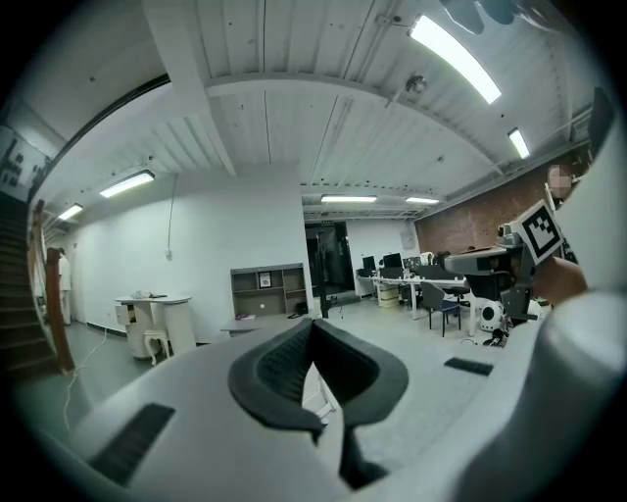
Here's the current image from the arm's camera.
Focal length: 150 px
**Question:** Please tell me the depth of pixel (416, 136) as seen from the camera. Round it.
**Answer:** Approx. 1.6 m.

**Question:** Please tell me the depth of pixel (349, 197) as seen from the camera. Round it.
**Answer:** Approx. 2.7 m.

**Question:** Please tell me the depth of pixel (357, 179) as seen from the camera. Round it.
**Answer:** Approx. 2.8 m.

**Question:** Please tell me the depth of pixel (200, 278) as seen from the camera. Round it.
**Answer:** Approx. 1.7 m.

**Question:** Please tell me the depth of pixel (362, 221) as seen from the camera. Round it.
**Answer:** Approx. 4.2 m.

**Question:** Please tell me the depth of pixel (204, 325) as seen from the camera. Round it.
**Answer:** Approx. 1.6 m.

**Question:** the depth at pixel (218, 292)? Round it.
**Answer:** Approx. 1.7 m.

